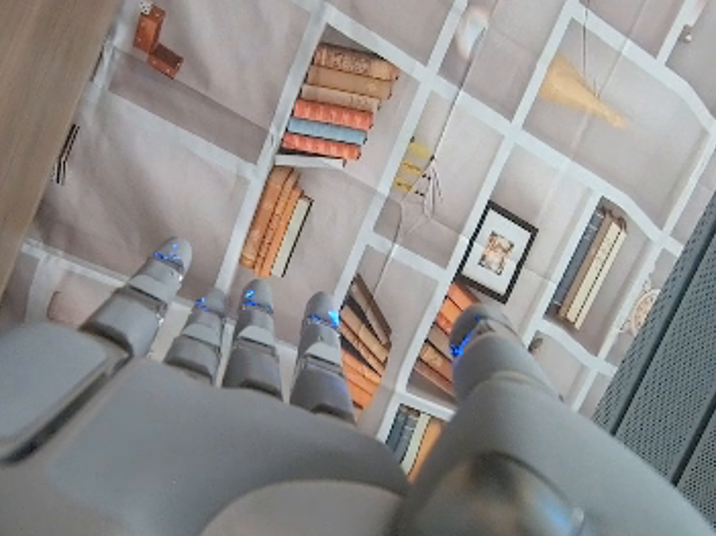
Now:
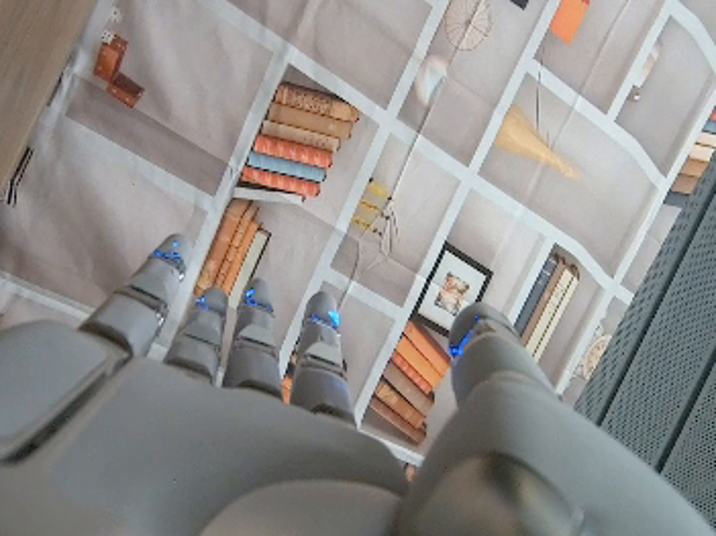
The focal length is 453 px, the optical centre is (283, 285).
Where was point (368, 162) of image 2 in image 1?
[408, 121]
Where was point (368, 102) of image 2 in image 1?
[408, 59]
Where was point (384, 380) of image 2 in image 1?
[428, 342]
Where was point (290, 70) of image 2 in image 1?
[328, 30]
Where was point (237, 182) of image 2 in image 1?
[278, 149]
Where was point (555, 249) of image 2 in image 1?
[602, 202]
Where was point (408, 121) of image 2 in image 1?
[449, 76]
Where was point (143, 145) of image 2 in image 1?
[185, 116]
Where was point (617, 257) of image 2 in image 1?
[666, 208]
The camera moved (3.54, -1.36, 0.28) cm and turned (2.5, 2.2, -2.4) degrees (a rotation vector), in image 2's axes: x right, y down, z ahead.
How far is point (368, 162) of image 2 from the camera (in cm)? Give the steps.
Same point in image 1: (408, 121)
Lens distortion: small, but non-square pixels can throw off triangulation
Depth by eye: about 59.1 cm
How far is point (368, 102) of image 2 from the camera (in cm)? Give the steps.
Same point in image 1: (408, 59)
Lens distortion: small, but non-square pixels can throw off triangulation
Depth by eye: about 57.7 cm
